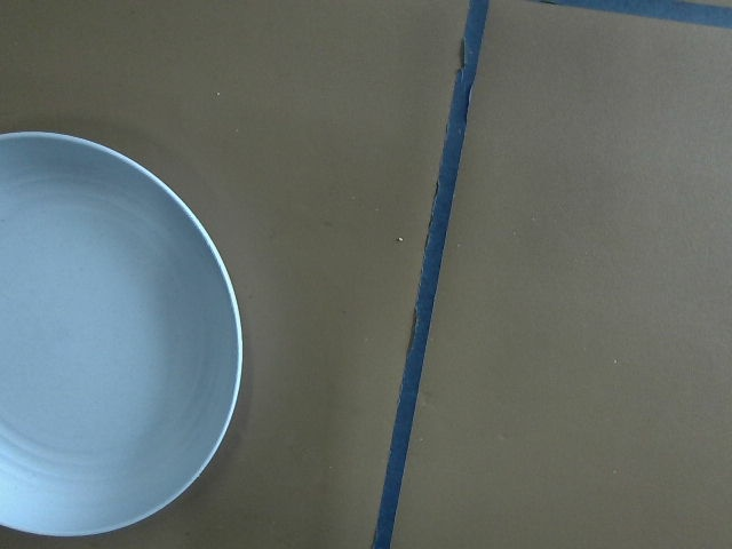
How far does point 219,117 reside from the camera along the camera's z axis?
0.295 m

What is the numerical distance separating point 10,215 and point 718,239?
15.33 inches

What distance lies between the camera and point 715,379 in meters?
0.288

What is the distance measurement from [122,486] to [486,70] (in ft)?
1.018

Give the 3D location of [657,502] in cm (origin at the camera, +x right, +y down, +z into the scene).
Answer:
(16.5, 13.0, 29.8)

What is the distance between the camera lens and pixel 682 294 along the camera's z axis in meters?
0.285

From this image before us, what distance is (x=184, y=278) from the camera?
11.72 inches

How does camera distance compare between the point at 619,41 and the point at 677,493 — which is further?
the point at 677,493

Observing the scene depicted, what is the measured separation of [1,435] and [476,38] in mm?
353

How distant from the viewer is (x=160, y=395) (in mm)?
306

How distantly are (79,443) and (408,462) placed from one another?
0.639ft

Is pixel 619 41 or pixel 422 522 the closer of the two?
pixel 619 41

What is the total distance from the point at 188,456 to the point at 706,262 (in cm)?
30.5

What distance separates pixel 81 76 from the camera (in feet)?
0.979

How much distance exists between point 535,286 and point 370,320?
94 millimetres

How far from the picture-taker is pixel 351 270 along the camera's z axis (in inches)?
11.74

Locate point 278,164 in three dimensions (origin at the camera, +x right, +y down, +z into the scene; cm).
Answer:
(-4.9, -6.1, 29.5)

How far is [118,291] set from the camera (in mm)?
303

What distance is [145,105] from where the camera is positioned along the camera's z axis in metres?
0.297

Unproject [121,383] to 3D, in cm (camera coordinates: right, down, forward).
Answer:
(-14.3, 6.5, 30.8)

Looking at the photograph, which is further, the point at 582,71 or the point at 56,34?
the point at 56,34
